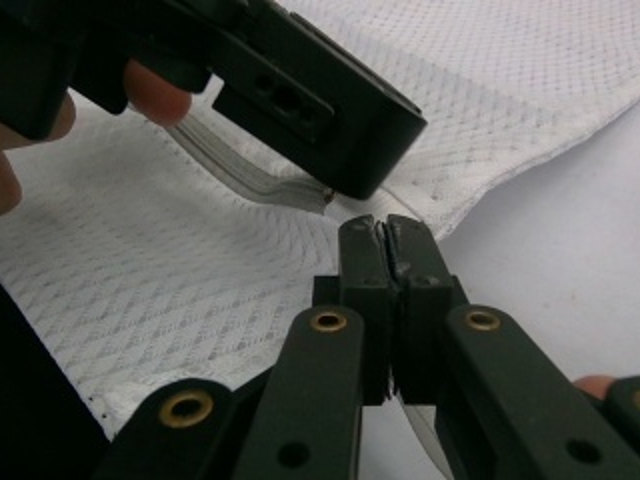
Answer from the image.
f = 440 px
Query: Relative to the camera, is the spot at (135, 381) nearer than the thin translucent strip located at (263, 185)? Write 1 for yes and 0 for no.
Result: 1
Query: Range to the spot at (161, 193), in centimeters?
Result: 19.4
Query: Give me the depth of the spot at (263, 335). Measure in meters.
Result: 0.130
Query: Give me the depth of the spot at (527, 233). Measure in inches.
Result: 6.2
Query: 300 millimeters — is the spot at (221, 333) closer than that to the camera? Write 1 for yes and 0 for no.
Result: 1
